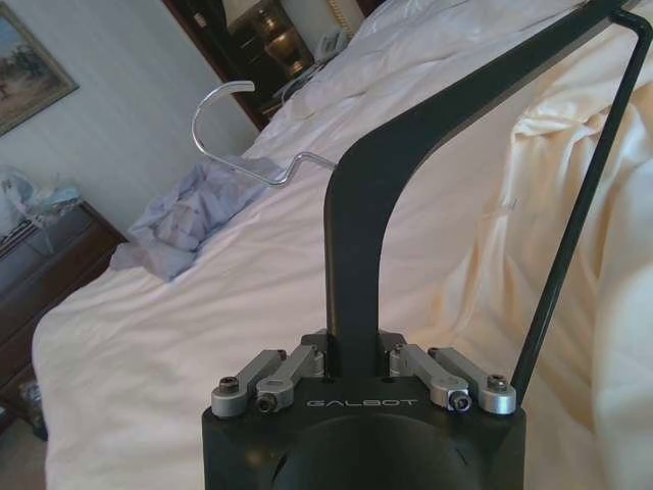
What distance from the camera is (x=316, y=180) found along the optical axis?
75.1cm

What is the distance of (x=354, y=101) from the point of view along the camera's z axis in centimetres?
110.3

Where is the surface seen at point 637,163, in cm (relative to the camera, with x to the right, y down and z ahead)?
(24.8, -7.0, 32.1)

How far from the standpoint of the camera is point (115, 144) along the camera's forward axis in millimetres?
2905

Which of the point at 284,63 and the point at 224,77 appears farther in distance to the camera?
the point at 224,77

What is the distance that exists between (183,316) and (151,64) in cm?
305.5

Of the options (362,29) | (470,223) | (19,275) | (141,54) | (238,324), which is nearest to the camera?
(470,223)

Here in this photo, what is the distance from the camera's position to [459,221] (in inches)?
16.40

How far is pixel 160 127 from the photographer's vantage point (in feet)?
10.137

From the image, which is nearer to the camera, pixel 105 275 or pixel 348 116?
pixel 348 116

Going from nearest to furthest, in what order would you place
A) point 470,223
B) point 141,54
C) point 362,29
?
point 470,223
point 362,29
point 141,54

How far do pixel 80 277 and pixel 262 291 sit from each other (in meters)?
2.349

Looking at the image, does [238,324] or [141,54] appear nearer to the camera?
[238,324]

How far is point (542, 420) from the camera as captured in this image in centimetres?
22.7

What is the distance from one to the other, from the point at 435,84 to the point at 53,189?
7.986 ft

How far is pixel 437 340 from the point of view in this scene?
30.4cm

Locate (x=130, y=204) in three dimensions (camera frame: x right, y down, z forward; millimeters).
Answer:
(-1466, -340, 2976)

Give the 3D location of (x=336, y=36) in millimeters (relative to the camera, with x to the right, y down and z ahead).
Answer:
(44, -1141, 2136)

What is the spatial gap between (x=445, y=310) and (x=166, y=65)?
3415 millimetres

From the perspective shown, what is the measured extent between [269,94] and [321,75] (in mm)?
2050

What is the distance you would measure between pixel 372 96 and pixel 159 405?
2.601 feet

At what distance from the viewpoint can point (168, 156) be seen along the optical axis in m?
3.133

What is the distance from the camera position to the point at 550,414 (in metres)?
0.227
